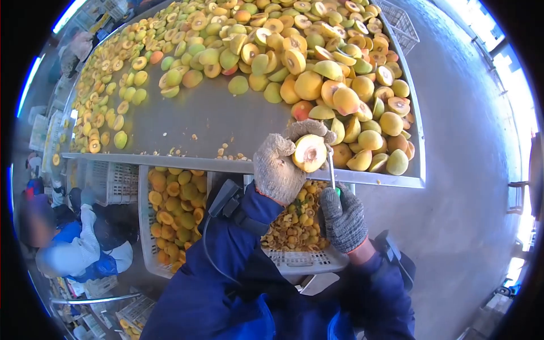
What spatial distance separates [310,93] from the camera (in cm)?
34.9

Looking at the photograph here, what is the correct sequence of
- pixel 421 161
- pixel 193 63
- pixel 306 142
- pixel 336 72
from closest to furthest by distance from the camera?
pixel 306 142
pixel 336 72
pixel 421 161
pixel 193 63

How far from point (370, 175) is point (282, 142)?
235mm

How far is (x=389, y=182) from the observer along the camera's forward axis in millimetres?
353

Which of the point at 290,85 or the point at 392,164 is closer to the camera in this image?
the point at 392,164

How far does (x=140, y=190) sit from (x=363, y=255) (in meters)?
0.78

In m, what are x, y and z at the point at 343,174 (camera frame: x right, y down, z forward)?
(0.141, -0.002, 0.356)

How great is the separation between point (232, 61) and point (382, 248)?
55.8 centimetres

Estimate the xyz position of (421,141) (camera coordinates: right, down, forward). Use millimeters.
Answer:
(400, -95, 356)

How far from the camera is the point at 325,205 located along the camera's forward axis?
10.00 inches

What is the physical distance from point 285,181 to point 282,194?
2.2cm

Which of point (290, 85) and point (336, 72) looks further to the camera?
point (290, 85)

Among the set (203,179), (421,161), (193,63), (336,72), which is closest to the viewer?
(336,72)

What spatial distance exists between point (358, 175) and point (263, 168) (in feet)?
0.75

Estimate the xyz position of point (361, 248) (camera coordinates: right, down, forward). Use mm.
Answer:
(141, 123, 251)

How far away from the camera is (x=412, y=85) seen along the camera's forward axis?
1.205 ft

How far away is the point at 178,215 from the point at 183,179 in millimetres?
142

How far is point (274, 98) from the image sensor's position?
41.5cm

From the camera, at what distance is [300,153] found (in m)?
0.27

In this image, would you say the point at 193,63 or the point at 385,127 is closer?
the point at 385,127

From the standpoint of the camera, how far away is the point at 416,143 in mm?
361

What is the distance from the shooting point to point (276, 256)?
0.64m

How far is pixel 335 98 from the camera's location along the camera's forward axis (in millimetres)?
324
